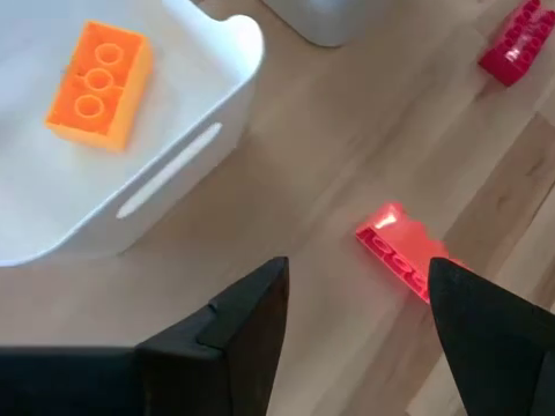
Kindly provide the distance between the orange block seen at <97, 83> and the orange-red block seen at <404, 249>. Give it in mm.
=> approximately 188 millimeters
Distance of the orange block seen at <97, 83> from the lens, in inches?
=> approximately 7.9 inches
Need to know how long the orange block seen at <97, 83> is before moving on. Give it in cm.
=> approximately 6.6 centimeters
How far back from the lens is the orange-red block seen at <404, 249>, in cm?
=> approximately 20.5 centimeters
